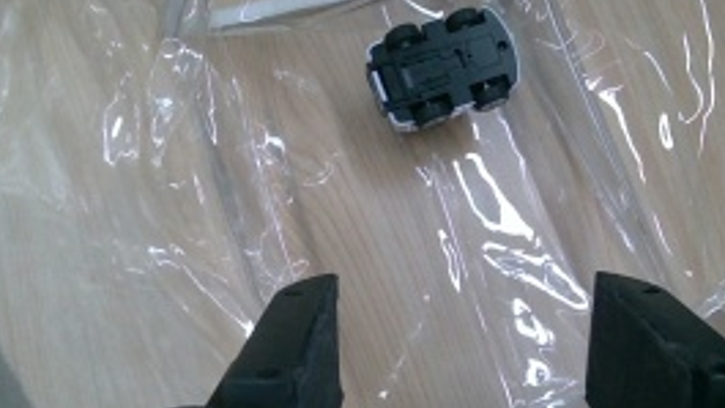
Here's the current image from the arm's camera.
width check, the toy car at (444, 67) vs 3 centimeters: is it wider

Yes.

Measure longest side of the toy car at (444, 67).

6.5 centimeters.

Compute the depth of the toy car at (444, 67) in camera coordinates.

25.1 centimeters.

